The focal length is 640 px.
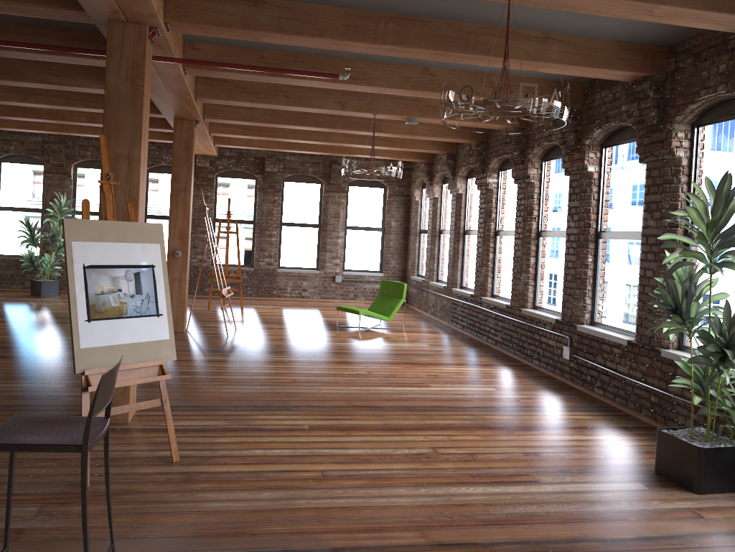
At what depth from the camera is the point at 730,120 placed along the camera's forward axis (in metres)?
5.24

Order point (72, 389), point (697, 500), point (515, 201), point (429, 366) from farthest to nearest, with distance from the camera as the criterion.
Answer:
1. point (515, 201)
2. point (429, 366)
3. point (72, 389)
4. point (697, 500)

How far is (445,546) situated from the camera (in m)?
3.24

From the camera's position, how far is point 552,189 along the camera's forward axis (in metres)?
8.27

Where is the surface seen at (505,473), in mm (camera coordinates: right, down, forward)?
(938, 1537, 4316)

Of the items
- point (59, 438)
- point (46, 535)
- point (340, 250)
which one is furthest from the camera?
point (340, 250)

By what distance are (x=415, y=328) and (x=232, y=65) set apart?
6292 mm

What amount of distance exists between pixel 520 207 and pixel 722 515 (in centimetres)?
539

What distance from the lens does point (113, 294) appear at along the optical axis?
4.07 metres

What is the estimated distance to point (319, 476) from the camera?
13.4ft

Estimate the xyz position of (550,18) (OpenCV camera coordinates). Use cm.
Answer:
(148, -185, 515)

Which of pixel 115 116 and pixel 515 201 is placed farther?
pixel 515 201

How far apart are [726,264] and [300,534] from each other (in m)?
3.09

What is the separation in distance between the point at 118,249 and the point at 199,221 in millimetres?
9998

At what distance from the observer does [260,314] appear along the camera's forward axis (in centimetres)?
1168

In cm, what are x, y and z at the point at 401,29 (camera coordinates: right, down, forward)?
(28, -179, 525)

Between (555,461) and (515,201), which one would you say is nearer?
(555,461)

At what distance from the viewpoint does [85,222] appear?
4030mm

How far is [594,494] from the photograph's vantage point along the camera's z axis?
4.02 m

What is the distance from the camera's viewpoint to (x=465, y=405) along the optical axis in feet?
19.7

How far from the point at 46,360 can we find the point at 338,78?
4.42 meters

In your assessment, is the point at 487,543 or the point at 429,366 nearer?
the point at 487,543

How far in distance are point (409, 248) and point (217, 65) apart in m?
9.30
